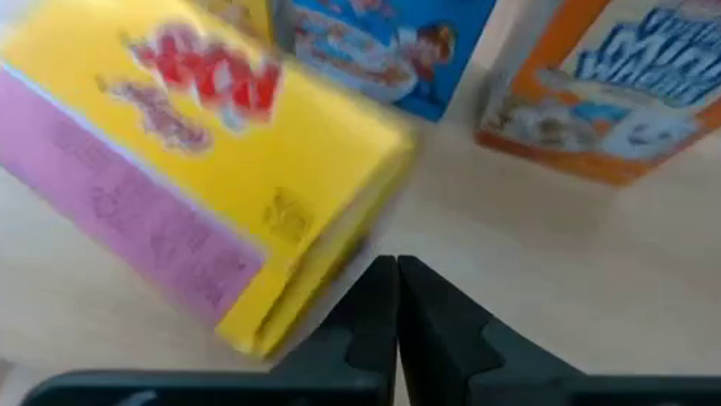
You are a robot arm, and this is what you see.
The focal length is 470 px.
Q1. How far off is the point at column 513, row 211 from whoever took this picture?
A1. I'd estimate 20.8 cm.

Q2. How far off is the point at column 492, row 332 from whoever took this picture?
A2. I'd estimate 7.0 cm.

Q3. How far off is the point at column 35, row 339 from whoever took this picture?
A3. I'd estimate 17.3 cm.

Q4. How far off is the point at column 632, row 129 from whoever took this picture?
A4. I'd estimate 17.2 cm.

Q5. How far off is the point at column 386, row 47 from whoever took this picture?
A5. I'd estimate 18.2 cm.

Q6. How far off is the point at column 607, row 238 from whoever took this picture?
A6. I'd estimate 20.7 cm.

Q7. Can you tell if the point at column 556, row 225 is more than 51 cm away from the camera?
A7. No.

